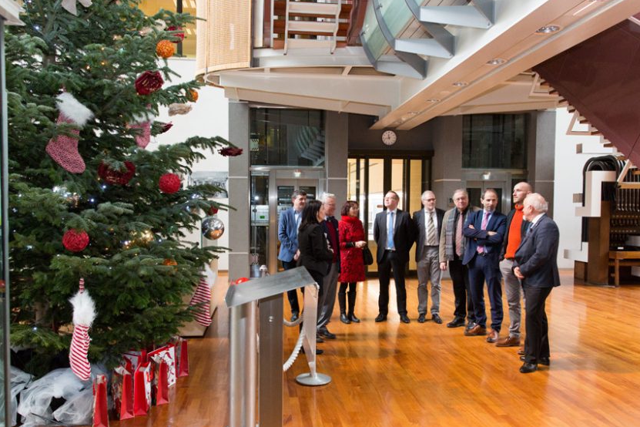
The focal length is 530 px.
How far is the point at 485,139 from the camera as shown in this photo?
11745 mm

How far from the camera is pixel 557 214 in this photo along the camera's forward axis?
12.7 meters

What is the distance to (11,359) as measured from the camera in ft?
12.7

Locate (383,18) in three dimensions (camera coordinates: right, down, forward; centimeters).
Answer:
(70, -213, 589)

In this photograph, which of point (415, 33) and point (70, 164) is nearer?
point (70, 164)

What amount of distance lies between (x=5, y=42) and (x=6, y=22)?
1.28 m

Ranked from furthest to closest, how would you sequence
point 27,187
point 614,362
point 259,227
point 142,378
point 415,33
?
point 259,227 → point 415,33 → point 614,362 → point 142,378 → point 27,187

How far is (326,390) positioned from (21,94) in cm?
312

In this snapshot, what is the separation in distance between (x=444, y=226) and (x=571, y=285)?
17.3 feet

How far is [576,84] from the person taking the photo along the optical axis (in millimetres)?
4912

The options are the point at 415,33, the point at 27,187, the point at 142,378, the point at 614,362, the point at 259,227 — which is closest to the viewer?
the point at 27,187

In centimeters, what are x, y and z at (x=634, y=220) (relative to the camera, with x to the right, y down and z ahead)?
(636, 15, 1082)

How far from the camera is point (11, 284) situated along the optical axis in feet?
11.8

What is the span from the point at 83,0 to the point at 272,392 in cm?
297

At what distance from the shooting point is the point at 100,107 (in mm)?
3910

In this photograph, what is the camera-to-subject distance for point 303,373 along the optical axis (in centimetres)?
484

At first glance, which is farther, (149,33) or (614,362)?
(614,362)

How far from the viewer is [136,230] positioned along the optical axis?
11.8 ft

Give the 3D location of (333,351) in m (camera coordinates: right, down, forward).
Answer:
(0.14, 1.43, 5.53)

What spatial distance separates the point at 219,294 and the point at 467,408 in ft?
19.9

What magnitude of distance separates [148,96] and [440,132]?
28.2 ft

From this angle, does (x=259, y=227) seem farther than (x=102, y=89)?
Yes

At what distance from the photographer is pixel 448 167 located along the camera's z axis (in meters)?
11.4
